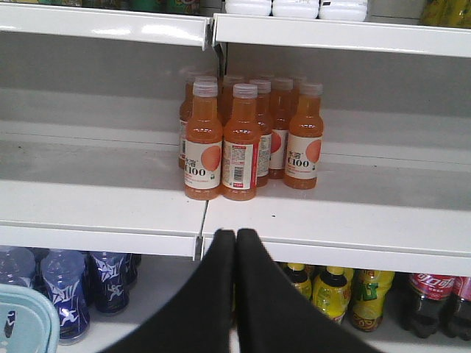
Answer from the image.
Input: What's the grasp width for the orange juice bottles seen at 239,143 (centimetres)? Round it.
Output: Around 6 centimetres across.
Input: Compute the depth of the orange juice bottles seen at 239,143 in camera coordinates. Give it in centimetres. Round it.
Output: 60 centimetres.
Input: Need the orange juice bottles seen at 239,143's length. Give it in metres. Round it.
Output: It measures roughly 0.20 metres.
